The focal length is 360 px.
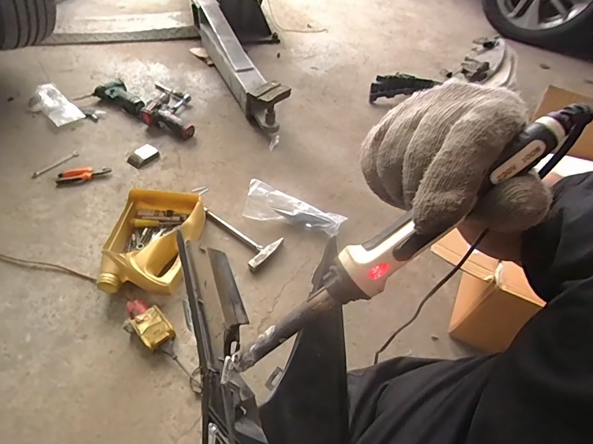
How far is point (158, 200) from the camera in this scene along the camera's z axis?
100.5cm

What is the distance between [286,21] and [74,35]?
42.09 inches

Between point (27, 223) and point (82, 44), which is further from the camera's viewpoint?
point (82, 44)

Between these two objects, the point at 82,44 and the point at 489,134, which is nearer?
the point at 489,134

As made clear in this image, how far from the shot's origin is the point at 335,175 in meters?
1.225

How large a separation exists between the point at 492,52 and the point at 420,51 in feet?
1.819

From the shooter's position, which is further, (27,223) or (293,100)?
(293,100)

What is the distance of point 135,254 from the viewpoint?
839mm

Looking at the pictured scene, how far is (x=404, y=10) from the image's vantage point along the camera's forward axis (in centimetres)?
233.4

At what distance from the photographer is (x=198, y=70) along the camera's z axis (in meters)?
1.596

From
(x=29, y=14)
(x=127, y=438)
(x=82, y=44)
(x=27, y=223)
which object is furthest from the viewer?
(x=82, y=44)

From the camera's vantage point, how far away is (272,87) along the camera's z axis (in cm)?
122.0

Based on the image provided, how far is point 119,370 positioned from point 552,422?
781 millimetres

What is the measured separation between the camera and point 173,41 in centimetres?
173.9

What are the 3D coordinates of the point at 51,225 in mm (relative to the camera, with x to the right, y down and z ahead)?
(-687, 10, 991)

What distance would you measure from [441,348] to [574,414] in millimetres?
710

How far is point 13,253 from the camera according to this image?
91.1cm

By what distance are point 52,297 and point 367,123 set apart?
1198mm

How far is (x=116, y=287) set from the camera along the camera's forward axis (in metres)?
0.826

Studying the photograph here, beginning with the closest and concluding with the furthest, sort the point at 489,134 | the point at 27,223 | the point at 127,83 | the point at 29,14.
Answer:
1. the point at 489,134
2. the point at 27,223
3. the point at 29,14
4. the point at 127,83

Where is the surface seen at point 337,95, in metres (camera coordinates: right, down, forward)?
(0.173, -0.542, 1.577)

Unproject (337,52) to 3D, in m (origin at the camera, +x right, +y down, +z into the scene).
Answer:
(0.204, -0.858, 1.865)

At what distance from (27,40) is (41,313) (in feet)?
3.597
